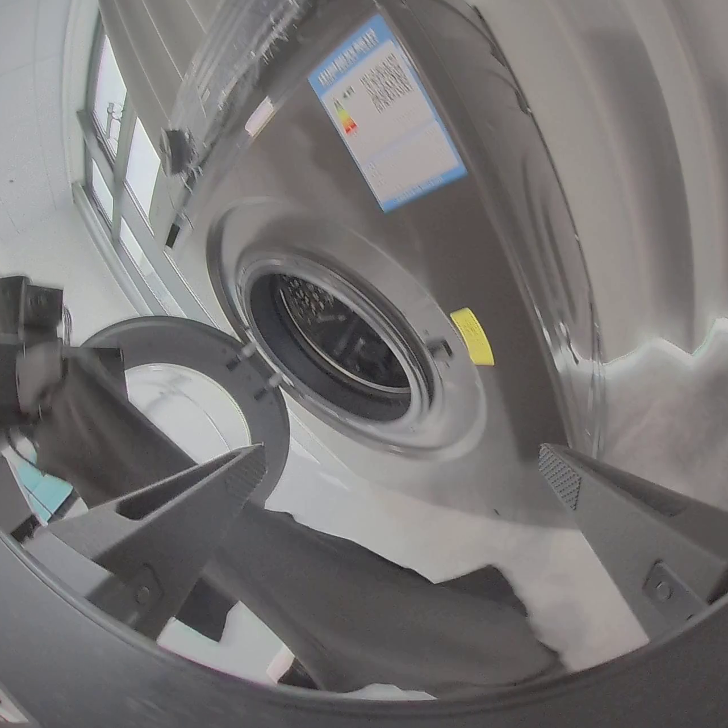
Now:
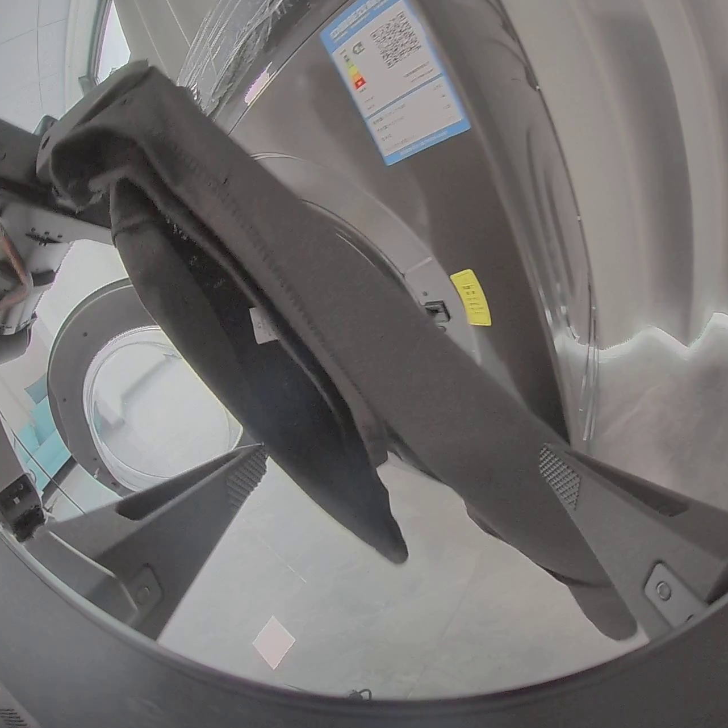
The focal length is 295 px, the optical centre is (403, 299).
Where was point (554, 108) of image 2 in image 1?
[545, 129]
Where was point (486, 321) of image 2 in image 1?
[488, 359]
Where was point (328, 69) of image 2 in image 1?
[318, 113]
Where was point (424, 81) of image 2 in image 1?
[417, 125]
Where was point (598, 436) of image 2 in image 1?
[607, 452]
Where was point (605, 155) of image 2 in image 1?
[599, 172]
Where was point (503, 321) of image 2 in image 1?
[505, 358]
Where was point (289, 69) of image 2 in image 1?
[279, 113]
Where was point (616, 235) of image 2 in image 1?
[614, 250]
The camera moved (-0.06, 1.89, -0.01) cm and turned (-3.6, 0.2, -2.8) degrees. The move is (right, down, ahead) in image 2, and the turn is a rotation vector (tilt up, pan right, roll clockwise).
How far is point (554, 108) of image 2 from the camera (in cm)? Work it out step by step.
Match in image 1: (545, 129)
Lens distortion: too large to triangulate
Depth by eye ≈ 41.3 cm
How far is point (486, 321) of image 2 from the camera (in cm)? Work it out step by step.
Match in image 1: (488, 359)
Lens distortion: small
With the camera's turn undone = (488, 359) rotated by (3.6, -0.2, 2.8) degrees = (483, 344)
Shift in y = 344 - 321 = 23 px
Pixels from centre = 344 - 299 = 45 px
Depth = (focal length * move down - pixels from centre * move ahead) / shift = (295 * 1.89 - 45 * (-0.01)) / 23 = (557.55 - (-0.45)) / 23 = 558 / 23 = 24.3 cm
